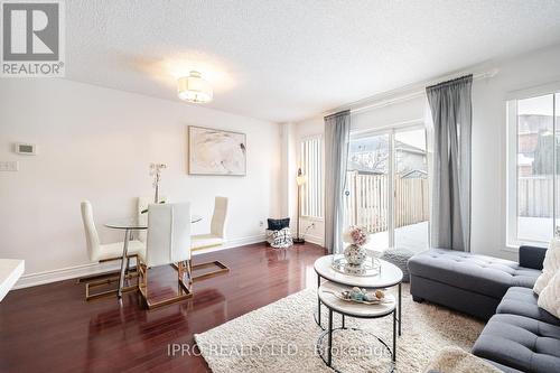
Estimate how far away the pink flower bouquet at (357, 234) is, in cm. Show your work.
Opposite edges: (343, 235), (369, 235)
Real size ≈ 22.2 cm
Size in the image = 369 − 343 = 26 px
Focal length ≈ 230 px
Depth = focal length × real size ÷ size in the image = 230 × 22.2 ÷ 26 = 196.4 cm
